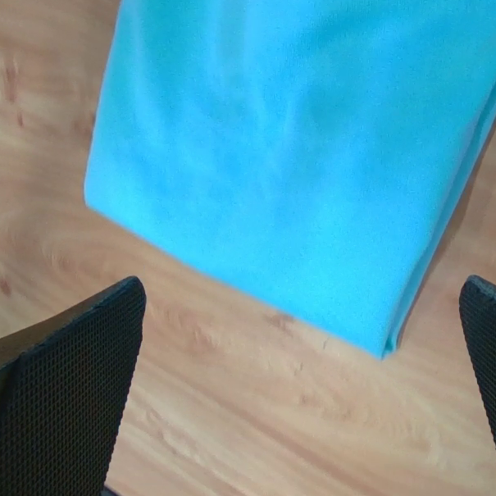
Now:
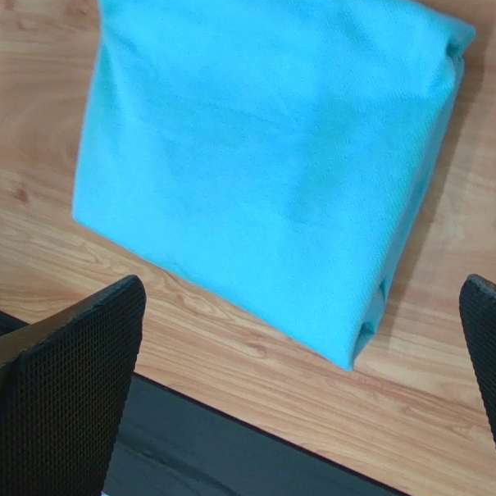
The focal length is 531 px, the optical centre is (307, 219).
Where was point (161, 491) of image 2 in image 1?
out of view
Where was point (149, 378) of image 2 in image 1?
[118, 495]
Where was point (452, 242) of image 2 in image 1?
[433, 470]
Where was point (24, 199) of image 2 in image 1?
[6, 291]
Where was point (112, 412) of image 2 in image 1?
on the gripper
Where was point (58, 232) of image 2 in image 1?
hidden
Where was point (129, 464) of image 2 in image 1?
out of view
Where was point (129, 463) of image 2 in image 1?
out of view
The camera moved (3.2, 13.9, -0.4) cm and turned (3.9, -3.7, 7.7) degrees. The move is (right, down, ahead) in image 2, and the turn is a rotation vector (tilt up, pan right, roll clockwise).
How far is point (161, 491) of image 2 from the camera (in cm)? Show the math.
Match in image 1: out of view, so can't triangulate
Depth ≈ 41.5 cm
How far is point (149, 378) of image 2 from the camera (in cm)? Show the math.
Match in image 1: (118, 495)
Lens distortion: small
Corrected for the turn = (118, 495) rotated by (-3.9, 3.7, -7.7) degrees = (191, 558)
Shift in y = 558 - 378 = 180 px
Pixels from centre = 558 - 219 = 339 px
Depth = (focal length · move down - pixels from centre · move ahead) / shift = (531 · 13.9 - 339 · (-0.4)) / 180 = (7380.9 - (-135.6)) / 180 = 7516.5 / 180 = 41.8 cm
